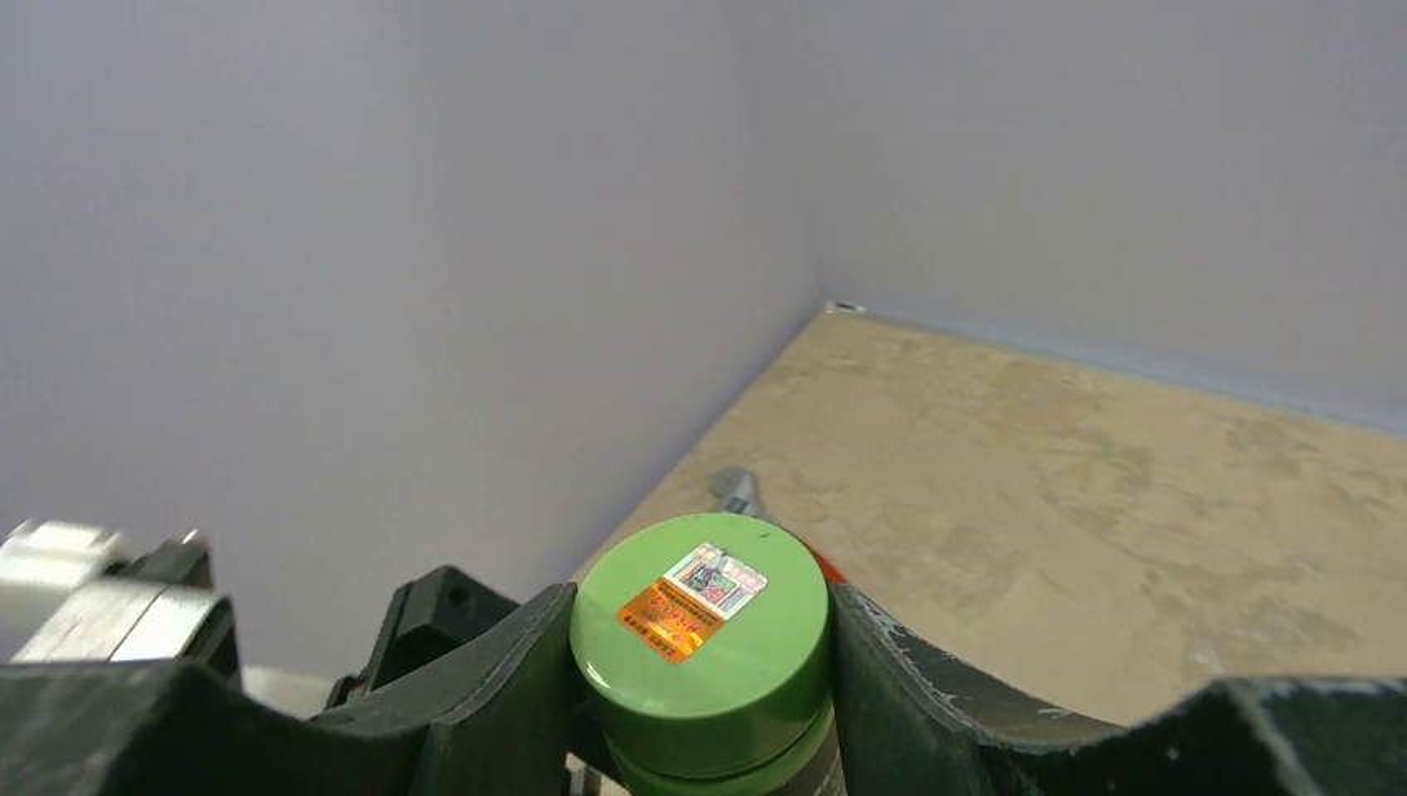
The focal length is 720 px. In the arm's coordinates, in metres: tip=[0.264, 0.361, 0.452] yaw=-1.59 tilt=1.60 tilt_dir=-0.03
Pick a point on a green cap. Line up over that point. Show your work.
Green cap: at (701, 597)
Spot straight below the gripper: (704, 584)
Error right in the image ≈ 0.002 m
Error up in the image ≈ -0.010 m
Image right, in the arm's axes = (cos(yaw), sin(yaw)) = (cos(-1.59), sin(-1.59)) = (-0.019, -1.000)
Image up, in the arm's axes = (-sin(yaw), cos(yaw)) = (1.000, -0.019)
Move = error right × image right + error up × image up = 0.002 × (-0.019, -1.000) + (-0.010) × (1.000, -0.019) = (-0.010, -0.002) m
Target = tip + move = (0.264, 0.361) + (-0.010, -0.002) = (0.254, 0.359) m
Distance to move = √((-0.010)² + (-0.002)²) = 0.010 m
Lined up before the move (within 0.02 m)? 0.010 < 0.02, so yes
